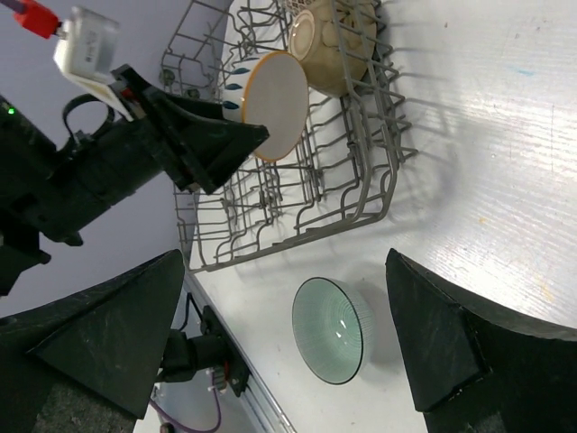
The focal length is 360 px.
* **L/R offset to the teal bowl at 334,319 (inches; use signs: + is right):** +2.0
* **the teal bowl at 334,319 distance along gripper axis (inches):** 3.7
